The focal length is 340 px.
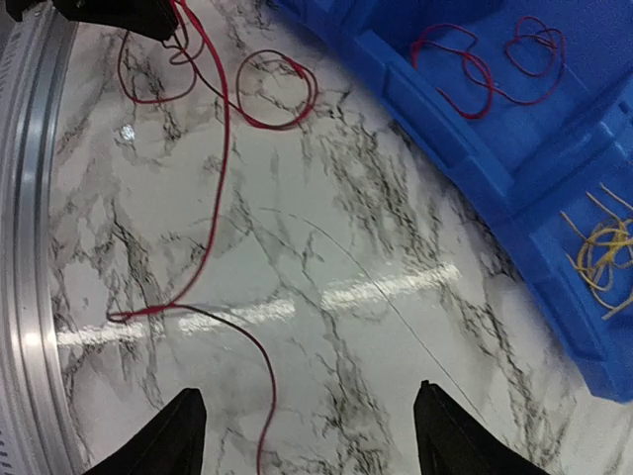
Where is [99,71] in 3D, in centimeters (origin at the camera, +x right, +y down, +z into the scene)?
(-19.0, -14.8, 24.5)

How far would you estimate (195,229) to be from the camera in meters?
0.214

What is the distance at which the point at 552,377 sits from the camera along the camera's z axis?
0.192m

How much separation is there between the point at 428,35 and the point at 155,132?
22.8 cm

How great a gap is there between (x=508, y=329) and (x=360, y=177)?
0.146 metres

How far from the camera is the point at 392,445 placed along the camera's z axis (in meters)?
0.185

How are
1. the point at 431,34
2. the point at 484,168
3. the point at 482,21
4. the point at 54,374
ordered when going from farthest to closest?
the point at 482,21
the point at 431,34
the point at 54,374
the point at 484,168

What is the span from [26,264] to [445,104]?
32.5 centimetres

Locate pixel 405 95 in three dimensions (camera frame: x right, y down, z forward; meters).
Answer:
(0.057, -0.083, 0.186)

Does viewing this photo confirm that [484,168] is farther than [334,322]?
No

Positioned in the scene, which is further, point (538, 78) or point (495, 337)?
point (538, 78)

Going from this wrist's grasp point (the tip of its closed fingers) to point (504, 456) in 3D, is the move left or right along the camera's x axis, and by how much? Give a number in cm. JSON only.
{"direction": "right", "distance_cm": 4.0}

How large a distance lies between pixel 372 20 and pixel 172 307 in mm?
217

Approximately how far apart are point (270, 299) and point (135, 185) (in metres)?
0.126

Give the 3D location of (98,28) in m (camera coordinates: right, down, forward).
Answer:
(-0.215, -0.212, 0.259)

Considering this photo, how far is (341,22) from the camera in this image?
7.14 inches

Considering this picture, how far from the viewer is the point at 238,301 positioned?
20.5 centimetres

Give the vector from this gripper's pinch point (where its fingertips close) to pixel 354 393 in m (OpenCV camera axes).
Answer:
(0.027, 0.045, 0.099)

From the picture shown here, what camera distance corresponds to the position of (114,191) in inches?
8.67

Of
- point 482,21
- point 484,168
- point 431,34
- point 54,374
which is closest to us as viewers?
point 484,168

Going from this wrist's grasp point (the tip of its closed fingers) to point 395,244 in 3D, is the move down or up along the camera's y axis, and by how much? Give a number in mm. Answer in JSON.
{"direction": "up", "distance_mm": 46}

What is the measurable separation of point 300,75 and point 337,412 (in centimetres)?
23.5

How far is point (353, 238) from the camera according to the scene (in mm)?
213

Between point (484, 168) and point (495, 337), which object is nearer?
point (484, 168)

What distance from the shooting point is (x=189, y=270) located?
209mm

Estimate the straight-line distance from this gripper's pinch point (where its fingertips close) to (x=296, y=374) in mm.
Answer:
107

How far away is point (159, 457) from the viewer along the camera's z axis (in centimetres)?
6.4
